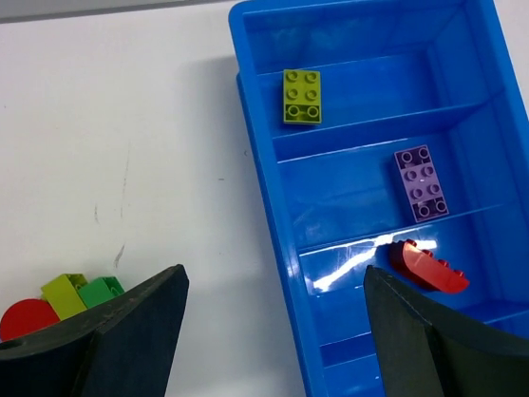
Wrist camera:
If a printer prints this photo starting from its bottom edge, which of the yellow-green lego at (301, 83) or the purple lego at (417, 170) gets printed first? The purple lego
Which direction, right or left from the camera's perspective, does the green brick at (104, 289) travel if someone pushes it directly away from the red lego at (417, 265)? Left
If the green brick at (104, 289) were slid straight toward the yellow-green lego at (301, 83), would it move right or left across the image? Right
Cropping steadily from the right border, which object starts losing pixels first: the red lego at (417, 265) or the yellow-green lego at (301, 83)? The red lego
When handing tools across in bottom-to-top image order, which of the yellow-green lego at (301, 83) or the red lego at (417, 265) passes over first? The red lego
